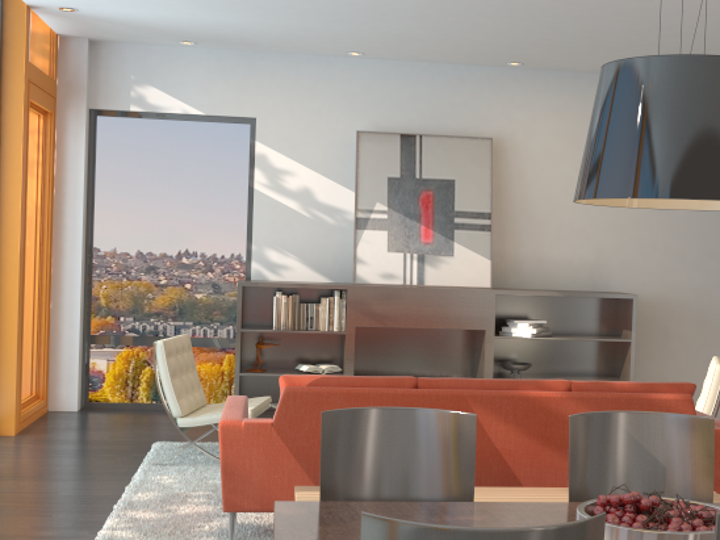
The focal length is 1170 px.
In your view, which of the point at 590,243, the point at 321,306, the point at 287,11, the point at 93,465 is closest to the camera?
the point at 93,465

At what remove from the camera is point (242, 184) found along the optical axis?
1036 centimetres

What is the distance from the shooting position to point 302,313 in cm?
980

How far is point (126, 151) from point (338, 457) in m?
7.18

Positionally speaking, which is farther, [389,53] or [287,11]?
[389,53]

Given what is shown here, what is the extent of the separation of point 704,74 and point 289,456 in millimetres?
3363

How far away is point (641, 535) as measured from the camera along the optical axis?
9.02ft

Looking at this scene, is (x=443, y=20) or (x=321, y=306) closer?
(x=443, y=20)

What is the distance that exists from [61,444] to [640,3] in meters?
5.03

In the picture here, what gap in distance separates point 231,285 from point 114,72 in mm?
2070

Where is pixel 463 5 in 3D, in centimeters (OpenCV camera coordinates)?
(71, -180, 794)

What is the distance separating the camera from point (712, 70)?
106 inches

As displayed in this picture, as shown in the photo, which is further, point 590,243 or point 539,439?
point 590,243

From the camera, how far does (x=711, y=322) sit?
1061 cm

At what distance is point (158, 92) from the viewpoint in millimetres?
10221

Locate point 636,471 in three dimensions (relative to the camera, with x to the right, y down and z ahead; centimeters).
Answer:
(89, 65, 368)

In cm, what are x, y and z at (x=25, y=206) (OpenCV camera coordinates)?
(-247, -47, 891)

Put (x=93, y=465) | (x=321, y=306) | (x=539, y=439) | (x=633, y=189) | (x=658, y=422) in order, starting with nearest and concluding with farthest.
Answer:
(x=633, y=189) → (x=658, y=422) → (x=539, y=439) → (x=93, y=465) → (x=321, y=306)

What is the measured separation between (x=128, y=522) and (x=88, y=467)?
170cm

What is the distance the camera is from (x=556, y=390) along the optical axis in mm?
5654

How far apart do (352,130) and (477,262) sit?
1.60 m

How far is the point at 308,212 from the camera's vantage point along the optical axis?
1033 cm

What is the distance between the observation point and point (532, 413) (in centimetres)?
559
